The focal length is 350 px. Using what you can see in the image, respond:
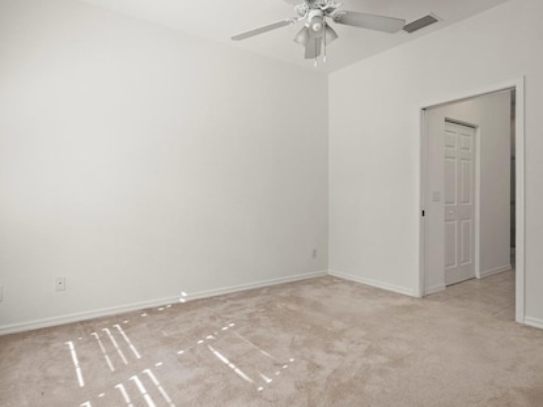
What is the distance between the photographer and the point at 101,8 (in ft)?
9.81

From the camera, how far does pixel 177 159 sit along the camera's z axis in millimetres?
3448

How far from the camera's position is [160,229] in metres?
3.35

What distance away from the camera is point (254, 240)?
407cm

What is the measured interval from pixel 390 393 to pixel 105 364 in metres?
1.75

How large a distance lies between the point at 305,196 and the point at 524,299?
241 centimetres

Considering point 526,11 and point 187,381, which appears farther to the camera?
point 526,11

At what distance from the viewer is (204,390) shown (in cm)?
195

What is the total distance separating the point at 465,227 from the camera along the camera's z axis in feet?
15.0

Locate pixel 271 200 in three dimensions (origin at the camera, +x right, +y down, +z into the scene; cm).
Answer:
(-2, -4, 422)

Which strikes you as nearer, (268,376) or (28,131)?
(268,376)

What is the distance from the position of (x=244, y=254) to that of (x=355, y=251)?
1455 mm

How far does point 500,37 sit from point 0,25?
4.14 meters

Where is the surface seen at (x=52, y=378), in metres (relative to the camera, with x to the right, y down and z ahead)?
(-1.31, 1.04, 2.01)

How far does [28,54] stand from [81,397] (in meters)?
2.55

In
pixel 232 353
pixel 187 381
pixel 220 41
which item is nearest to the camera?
pixel 187 381

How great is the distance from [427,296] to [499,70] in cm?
230

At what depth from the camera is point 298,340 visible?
2640mm

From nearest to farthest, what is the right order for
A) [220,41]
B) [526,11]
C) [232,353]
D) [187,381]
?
[187,381], [232,353], [526,11], [220,41]

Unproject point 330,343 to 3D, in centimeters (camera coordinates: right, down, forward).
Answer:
(42, 103, 260)

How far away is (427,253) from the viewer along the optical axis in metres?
3.93

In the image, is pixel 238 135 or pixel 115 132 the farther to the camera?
pixel 238 135

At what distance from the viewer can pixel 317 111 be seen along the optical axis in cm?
467
